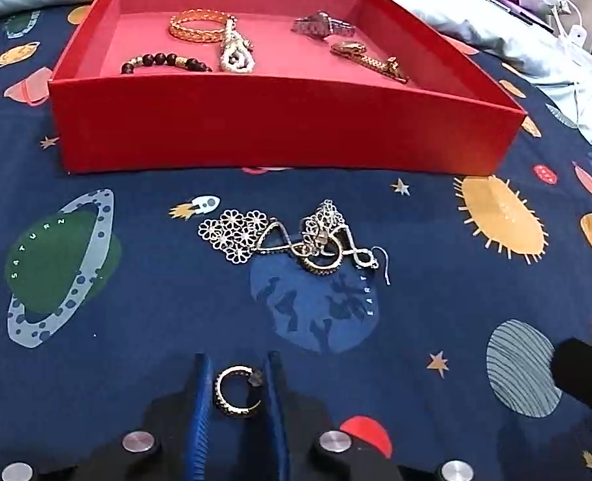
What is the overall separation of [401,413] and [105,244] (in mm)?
128

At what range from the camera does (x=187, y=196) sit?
169 millimetres

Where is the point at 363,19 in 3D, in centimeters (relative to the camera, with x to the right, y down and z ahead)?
(7.4, -21.9, 35.4)

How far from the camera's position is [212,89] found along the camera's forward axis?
148 millimetres

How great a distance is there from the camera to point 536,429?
0.133 meters

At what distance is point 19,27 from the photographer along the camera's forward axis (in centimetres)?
27.5

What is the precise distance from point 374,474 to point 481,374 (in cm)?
9.9

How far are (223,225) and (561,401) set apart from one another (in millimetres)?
173

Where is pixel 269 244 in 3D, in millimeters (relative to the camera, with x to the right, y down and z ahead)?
(-11, 2, 163)

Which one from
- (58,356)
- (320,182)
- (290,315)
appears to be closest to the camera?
(58,356)

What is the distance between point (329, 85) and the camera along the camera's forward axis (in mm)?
160

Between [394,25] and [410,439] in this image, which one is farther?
[394,25]

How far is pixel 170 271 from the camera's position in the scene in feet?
0.475

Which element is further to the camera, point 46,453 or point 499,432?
point 499,432

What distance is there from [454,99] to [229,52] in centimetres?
15.0

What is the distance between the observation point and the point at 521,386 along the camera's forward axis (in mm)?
145

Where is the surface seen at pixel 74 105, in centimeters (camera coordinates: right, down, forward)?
(-8.5, -5.5, 13.5)

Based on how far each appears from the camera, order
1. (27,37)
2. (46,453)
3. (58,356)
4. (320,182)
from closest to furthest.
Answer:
(46,453), (58,356), (320,182), (27,37)

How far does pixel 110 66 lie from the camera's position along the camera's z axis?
9.12 inches

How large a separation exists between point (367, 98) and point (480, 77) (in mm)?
115

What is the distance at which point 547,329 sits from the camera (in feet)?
0.552

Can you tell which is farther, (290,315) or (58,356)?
(290,315)

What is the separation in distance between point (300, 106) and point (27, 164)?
0.136 m
